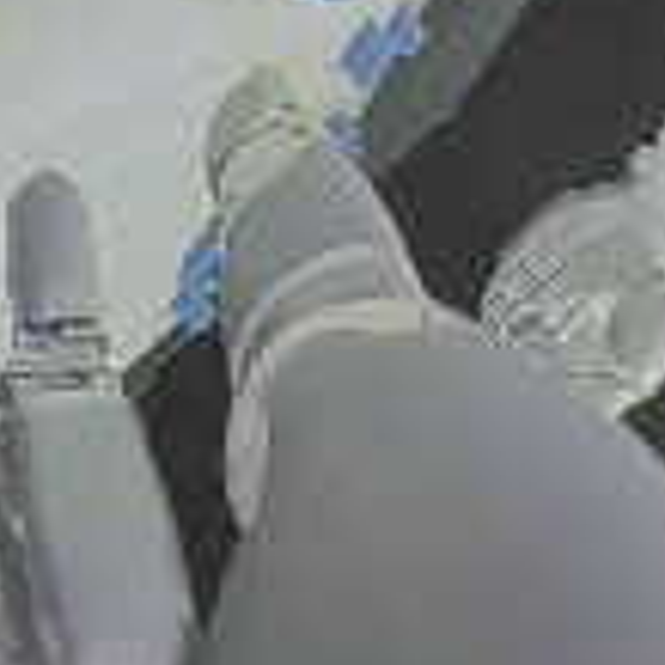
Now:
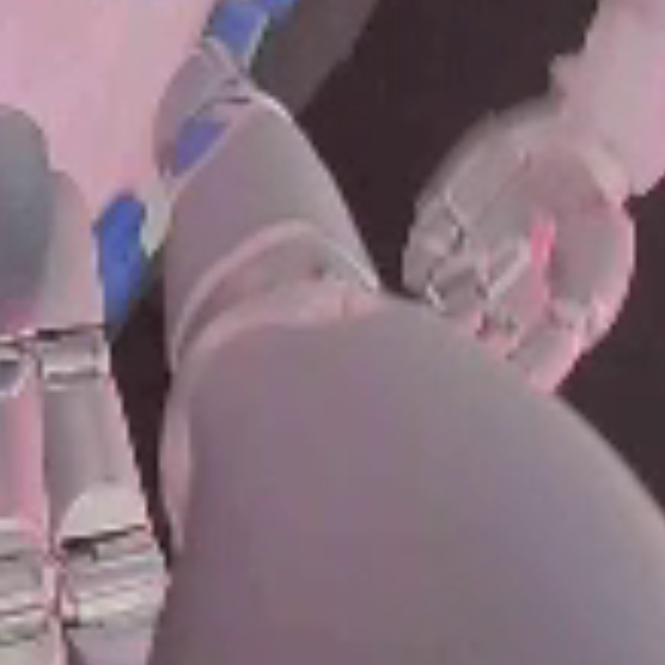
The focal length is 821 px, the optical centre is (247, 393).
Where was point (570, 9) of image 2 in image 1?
[655, 106]
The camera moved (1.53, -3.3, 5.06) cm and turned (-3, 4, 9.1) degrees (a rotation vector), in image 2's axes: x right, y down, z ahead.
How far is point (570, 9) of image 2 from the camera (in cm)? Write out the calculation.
Match in image 1: (655, 106)
Lens distortion: too large to triangulate
Depth: about 73.9 cm
